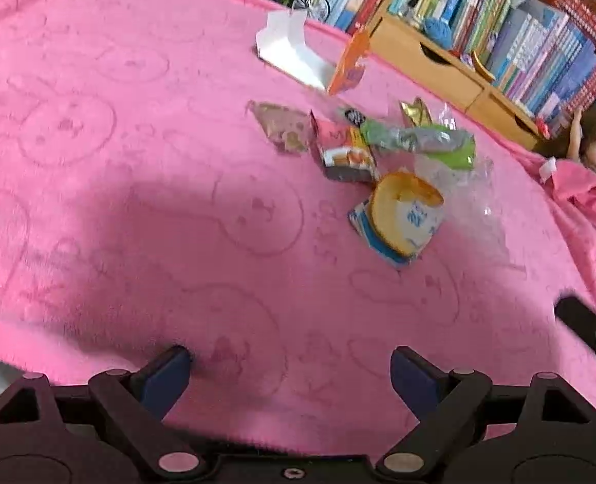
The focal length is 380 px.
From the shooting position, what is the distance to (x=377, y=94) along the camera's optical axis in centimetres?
46.6

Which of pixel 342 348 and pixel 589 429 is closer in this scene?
pixel 589 429

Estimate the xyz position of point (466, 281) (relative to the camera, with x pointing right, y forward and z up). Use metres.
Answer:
(0.140, 0.295, -0.032)

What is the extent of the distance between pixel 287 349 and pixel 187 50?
0.286 meters

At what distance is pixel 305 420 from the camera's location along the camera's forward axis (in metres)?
0.168

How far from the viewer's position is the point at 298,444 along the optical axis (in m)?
0.164

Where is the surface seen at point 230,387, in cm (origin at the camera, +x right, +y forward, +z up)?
(-2.9, 15.7, -6.3)

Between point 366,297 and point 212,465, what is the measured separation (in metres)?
0.180

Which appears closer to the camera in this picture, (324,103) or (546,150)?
(324,103)

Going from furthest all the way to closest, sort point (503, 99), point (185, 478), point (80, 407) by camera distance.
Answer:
point (503, 99) → point (80, 407) → point (185, 478)

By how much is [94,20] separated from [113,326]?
1.009 feet

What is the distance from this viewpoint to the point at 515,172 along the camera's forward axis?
596 millimetres

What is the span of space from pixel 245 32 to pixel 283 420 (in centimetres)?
41.2

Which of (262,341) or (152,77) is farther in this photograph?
(152,77)

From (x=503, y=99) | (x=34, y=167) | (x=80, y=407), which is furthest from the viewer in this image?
(x=503, y=99)

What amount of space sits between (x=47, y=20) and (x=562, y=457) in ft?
1.400

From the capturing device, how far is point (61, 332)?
13.6 cm

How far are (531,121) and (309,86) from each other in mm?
550

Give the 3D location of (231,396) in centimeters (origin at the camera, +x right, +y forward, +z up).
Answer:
(-2.8, 15.4, -6.6)

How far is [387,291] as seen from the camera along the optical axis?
241 millimetres

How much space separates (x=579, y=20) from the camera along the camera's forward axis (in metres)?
0.520

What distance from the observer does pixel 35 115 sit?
190 mm

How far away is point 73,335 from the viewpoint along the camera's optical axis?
13.8 centimetres
